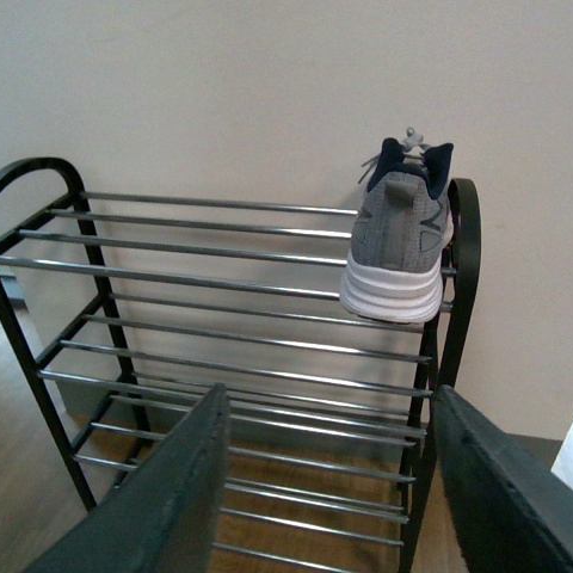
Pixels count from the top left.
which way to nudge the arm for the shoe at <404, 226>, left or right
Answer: right
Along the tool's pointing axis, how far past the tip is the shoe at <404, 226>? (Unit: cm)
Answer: about 23.0cm
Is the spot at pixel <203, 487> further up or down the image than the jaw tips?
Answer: down
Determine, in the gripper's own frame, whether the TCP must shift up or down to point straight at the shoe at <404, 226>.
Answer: down
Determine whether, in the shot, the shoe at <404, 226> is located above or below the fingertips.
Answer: above
